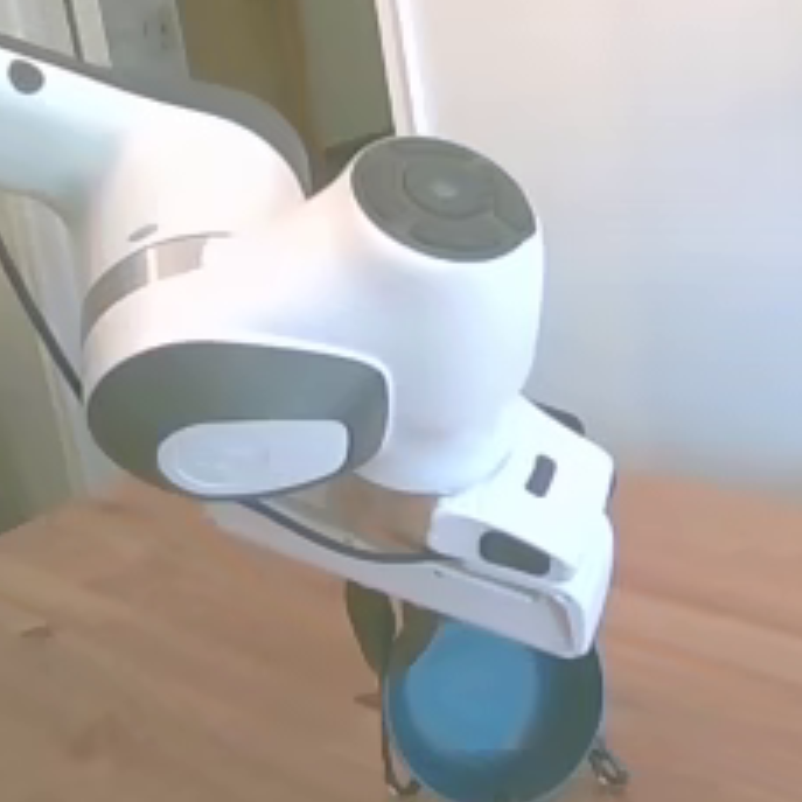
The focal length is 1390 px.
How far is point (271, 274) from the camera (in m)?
0.494
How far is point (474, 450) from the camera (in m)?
0.562
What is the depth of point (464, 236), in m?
0.491
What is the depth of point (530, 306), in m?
0.522
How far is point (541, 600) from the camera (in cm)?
62.6
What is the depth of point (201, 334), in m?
0.487
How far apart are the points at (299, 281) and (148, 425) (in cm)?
7.3
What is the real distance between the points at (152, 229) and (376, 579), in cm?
22.7
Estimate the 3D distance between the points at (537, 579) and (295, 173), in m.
0.204
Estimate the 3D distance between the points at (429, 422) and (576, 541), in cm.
9.7
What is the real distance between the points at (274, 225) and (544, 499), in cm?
17.7
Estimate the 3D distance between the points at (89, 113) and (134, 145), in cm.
2.1
